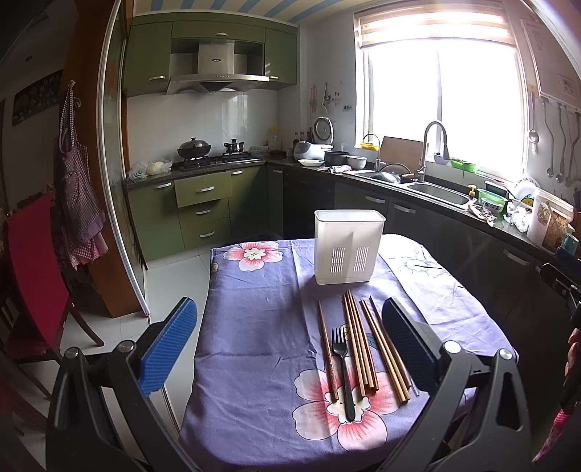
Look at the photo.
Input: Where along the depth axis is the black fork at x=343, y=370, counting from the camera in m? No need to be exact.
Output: 0.29 metres
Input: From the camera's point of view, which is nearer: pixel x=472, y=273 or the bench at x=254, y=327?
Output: The bench at x=254, y=327
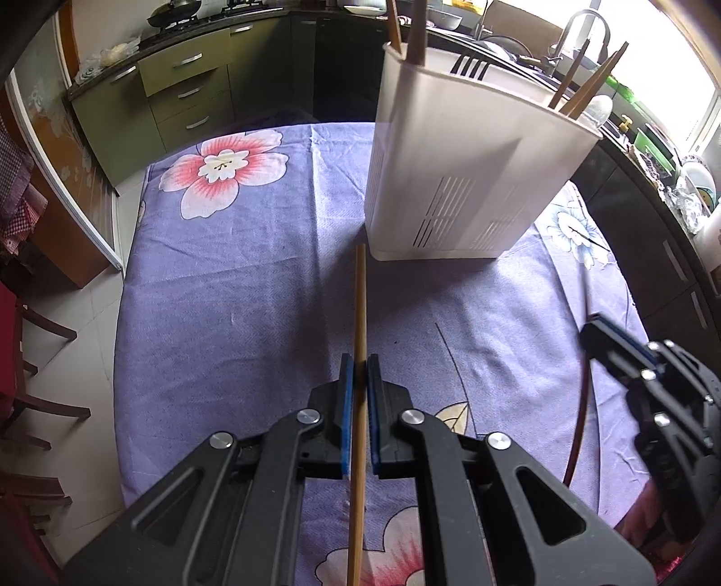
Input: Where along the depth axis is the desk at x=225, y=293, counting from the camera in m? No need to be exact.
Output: 0.20 metres
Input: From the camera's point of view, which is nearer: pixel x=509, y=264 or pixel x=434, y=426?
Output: Pixel x=434, y=426
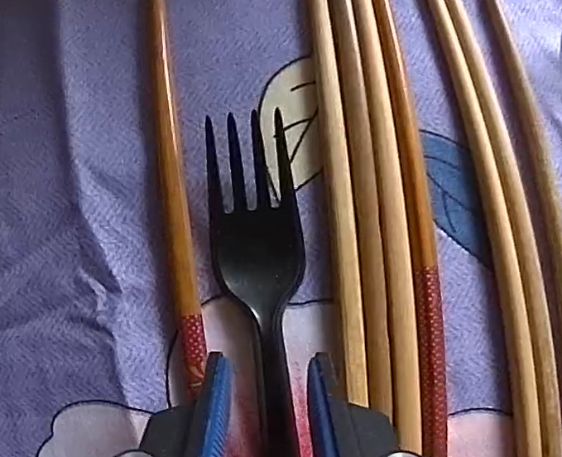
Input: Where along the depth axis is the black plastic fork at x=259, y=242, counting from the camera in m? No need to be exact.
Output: 0.14 metres
